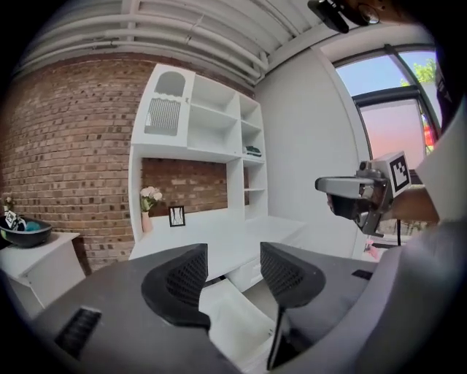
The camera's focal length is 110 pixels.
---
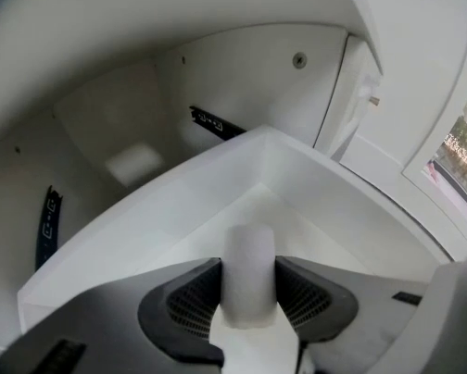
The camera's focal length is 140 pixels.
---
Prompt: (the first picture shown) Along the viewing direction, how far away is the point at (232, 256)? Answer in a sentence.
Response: The distance from the camera to the point at (232, 256) comes out to 0.396 m.

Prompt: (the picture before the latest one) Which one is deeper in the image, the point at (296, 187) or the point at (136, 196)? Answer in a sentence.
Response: Comparing how far the point at (136, 196) and the point at (296, 187) are from the camera, the farther is the point at (296, 187).

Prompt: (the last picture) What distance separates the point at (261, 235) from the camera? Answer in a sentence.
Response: Relative to the camera, the point at (261, 235) sits at a depth of 0.104 m.

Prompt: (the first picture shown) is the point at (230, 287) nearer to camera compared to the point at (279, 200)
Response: Yes

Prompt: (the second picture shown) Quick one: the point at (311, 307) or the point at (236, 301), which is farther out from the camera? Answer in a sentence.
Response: Between the point at (236, 301) and the point at (311, 307), the more distant from the lens is the point at (236, 301).

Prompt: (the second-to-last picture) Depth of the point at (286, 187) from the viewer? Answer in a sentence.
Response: The point at (286, 187) lies at roughly 1.156 m from the camera.

